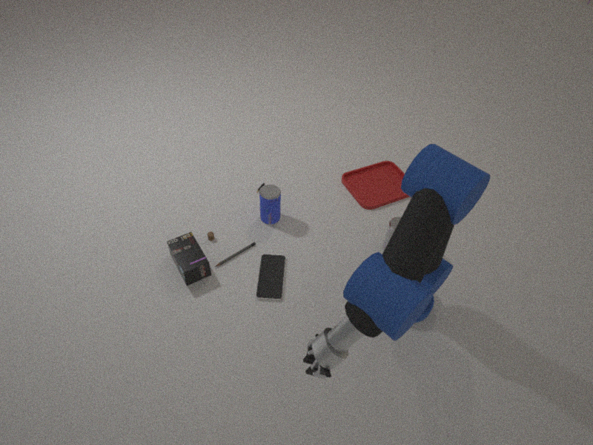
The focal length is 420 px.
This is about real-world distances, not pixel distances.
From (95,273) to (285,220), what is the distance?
58.6cm

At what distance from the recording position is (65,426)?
3.039ft

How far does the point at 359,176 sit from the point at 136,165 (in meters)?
0.815

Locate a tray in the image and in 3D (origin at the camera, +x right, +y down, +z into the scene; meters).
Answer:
(375, 185), at (0.283, -0.134, 1.503)

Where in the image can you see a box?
(189,258)

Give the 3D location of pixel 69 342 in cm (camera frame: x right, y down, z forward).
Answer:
(-57.4, 30.2, 105.7)

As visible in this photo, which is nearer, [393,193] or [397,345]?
[397,345]

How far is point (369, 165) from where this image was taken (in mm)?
1552

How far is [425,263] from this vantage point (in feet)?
2.383

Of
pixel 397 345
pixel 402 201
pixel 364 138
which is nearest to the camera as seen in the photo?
pixel 397 345

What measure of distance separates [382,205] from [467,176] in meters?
0.710

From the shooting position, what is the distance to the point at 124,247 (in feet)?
4.158

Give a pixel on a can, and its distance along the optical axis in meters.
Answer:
[270, 204], 1.283 meters

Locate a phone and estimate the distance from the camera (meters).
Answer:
(270,277), 1.207 meters

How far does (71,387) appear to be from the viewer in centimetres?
98.3

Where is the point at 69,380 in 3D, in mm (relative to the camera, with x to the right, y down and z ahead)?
(-539, 375, 993)

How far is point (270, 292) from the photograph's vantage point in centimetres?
117.3

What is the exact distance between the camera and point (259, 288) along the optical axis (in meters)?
1.181

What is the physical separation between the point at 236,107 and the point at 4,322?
1.159 m

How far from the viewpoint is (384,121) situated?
178.2 cm

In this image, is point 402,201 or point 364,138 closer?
point 402,201
